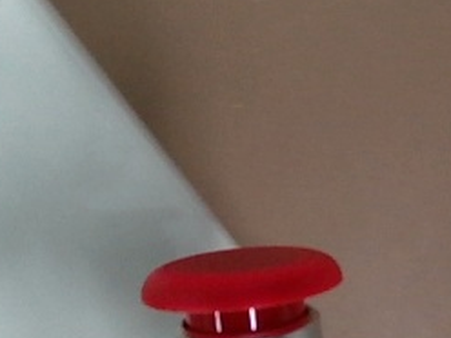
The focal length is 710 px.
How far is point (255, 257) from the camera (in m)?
0.152
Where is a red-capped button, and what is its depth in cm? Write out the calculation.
Position in the image: (242, 293)
Edge pixels: (148, 305), (341, 280)
Span in the image = √((341 − 148)² + (305 − 280)²) = 195 px
Real span ≈ 3.9 cm
Distance from the camera = focal length × real span ÷ span in the image = 710 × 3.9 ÷ 195 = 14.2 cm
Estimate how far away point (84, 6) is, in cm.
39.1
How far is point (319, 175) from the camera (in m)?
0.404
